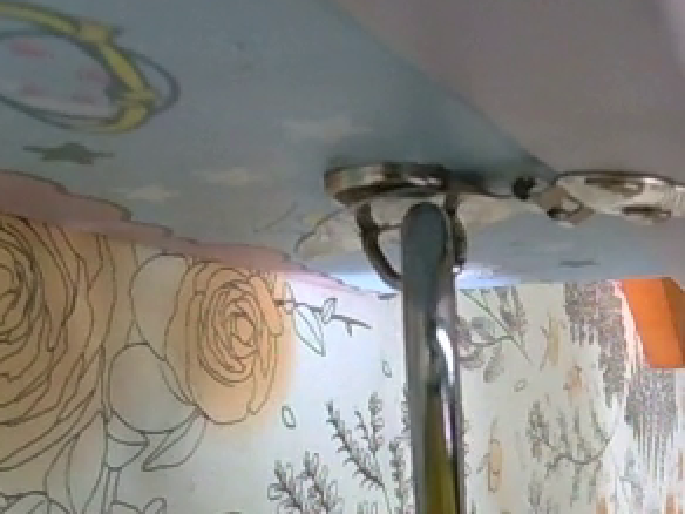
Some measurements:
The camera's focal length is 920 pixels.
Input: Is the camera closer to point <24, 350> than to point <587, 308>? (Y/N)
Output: Y
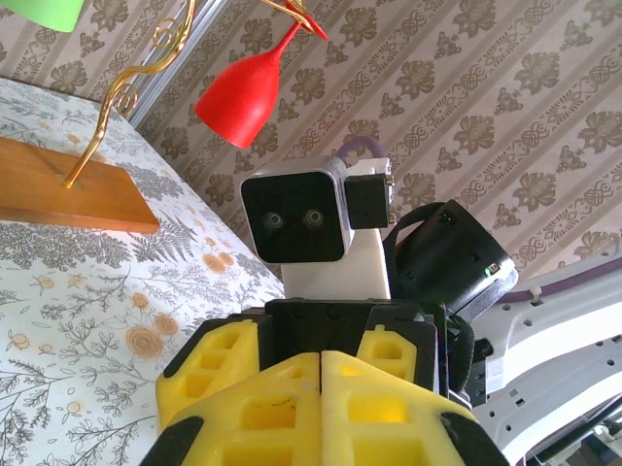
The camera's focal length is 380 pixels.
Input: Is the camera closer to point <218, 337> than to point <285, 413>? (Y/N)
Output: N
